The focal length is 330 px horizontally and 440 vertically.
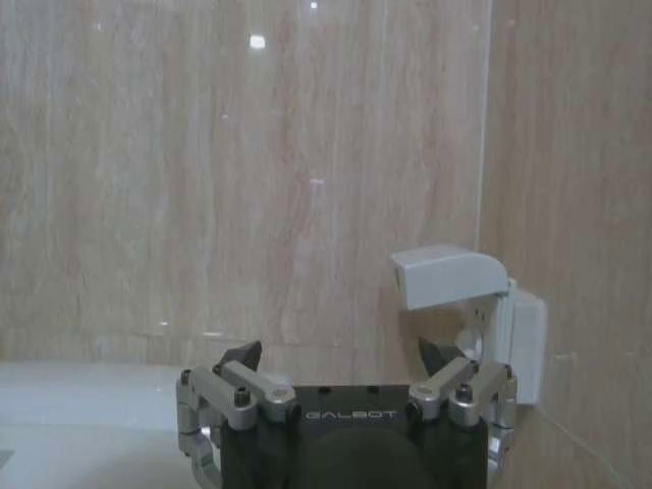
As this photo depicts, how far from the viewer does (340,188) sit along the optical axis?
0.447 meters

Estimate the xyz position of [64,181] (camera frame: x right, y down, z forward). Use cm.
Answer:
(-35.9, -7.4, 44.5)

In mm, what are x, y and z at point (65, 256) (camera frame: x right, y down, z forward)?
(-358, 2, 445)

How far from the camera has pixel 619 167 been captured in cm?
24.5

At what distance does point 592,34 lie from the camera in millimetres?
272

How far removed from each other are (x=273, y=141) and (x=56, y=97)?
0.298 metres

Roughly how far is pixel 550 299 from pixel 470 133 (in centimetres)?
19.4

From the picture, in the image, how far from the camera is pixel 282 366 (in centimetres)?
45.8

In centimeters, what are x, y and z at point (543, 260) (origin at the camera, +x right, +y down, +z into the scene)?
(21.3, 0.5, 32.2)

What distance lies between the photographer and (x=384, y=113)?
0.439 m

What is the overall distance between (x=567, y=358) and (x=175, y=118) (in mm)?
494

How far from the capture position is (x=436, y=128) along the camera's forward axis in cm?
43.4

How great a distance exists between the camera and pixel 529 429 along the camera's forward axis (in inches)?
13.23

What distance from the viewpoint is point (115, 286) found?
44.9 cm

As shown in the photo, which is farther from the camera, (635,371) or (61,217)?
(61,217)

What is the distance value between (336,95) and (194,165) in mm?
207

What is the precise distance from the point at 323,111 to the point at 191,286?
254 millimetres

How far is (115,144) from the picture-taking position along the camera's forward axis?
1.462 ft

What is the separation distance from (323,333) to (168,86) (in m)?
0.330

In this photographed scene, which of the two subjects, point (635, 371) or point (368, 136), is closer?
point (635, 371)
